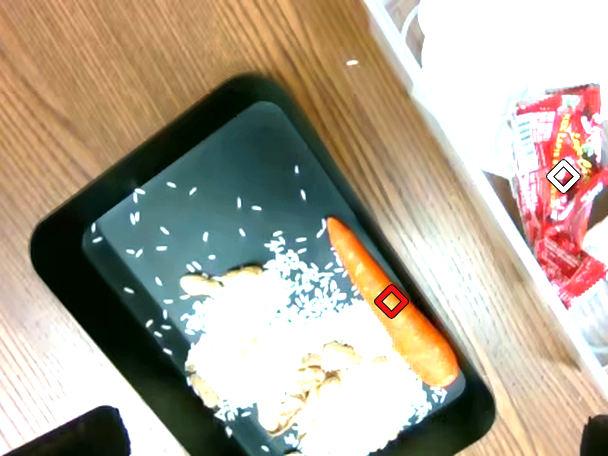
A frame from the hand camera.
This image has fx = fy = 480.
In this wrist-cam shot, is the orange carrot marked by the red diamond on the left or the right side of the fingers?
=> right
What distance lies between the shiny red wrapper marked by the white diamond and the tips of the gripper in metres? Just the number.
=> 0.253
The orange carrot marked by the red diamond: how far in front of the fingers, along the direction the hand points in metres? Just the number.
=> 0.201
